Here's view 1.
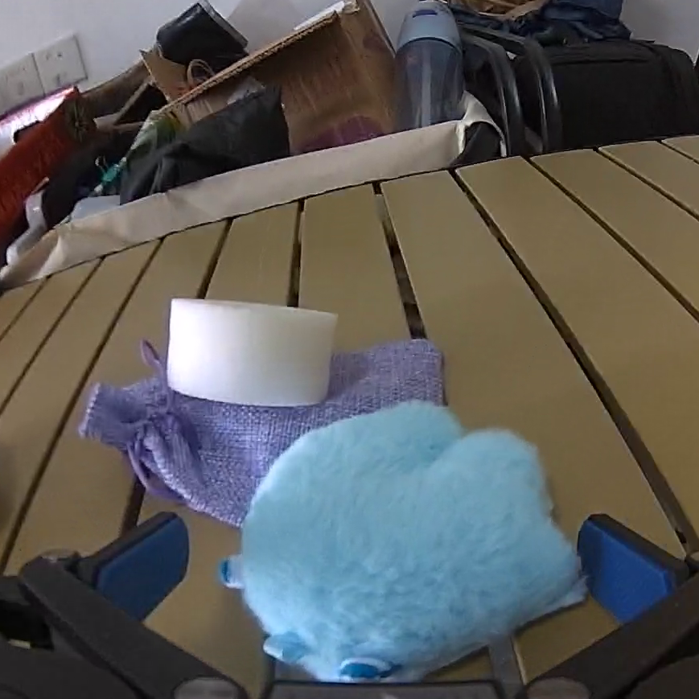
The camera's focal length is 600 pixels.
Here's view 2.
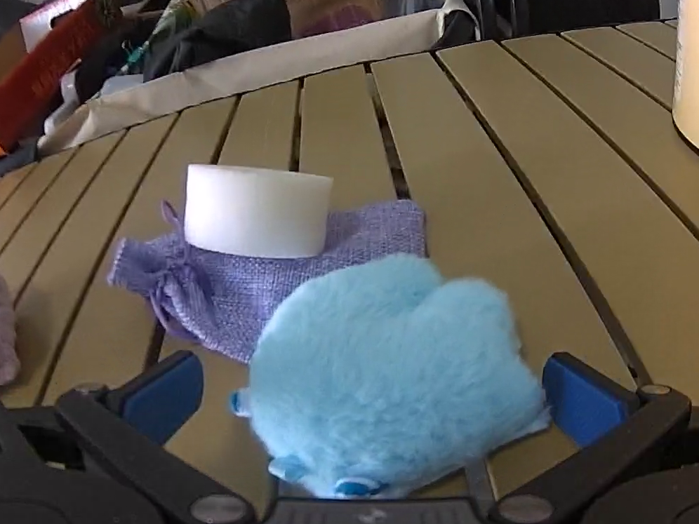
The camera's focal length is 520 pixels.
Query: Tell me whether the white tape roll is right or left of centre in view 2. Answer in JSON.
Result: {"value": "left"}
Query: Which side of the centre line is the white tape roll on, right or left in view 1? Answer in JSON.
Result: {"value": "left"}
